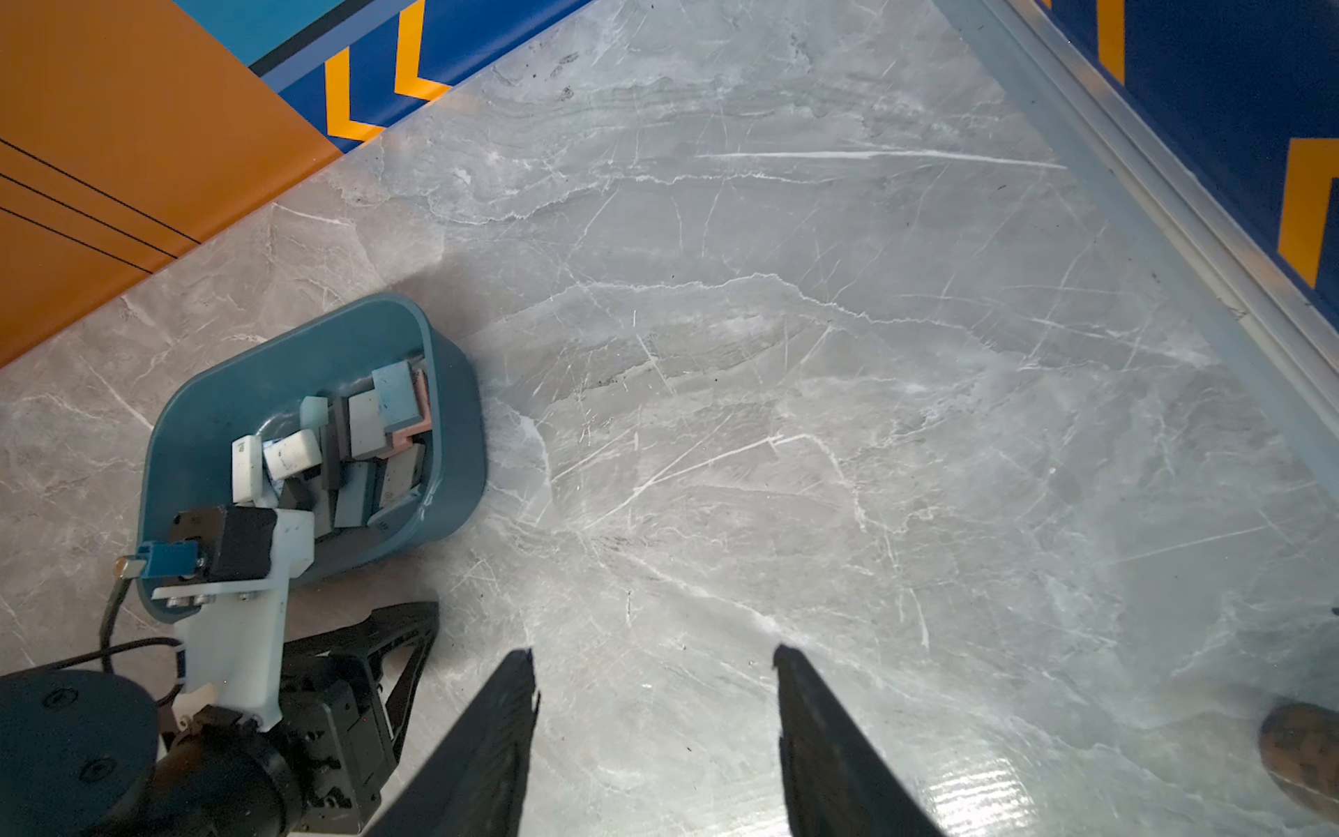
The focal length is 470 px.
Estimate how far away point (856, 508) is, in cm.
27.0
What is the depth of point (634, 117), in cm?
38.3
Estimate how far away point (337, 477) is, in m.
0.345
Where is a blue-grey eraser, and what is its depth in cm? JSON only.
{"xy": [392, 381], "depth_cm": 33.4}
